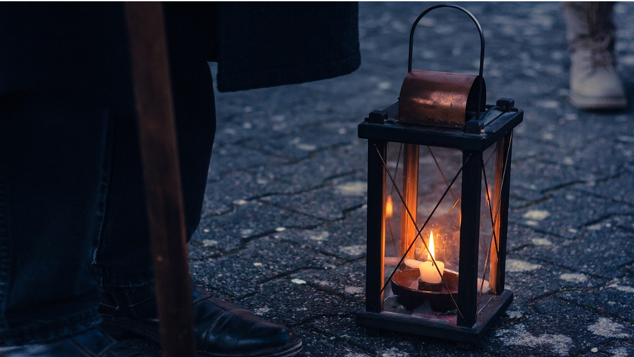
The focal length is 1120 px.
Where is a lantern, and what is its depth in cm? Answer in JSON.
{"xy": [438, 205], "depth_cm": 146.9}
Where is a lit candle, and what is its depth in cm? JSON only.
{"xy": [430, 267], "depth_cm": 148.4}
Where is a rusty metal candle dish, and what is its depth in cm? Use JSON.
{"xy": [420, 296], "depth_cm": 147.9}
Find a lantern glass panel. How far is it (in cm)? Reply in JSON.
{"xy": [438, 217], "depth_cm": 148.8}
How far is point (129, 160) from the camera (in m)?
1.42
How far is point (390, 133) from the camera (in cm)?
139.4
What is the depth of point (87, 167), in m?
1.29
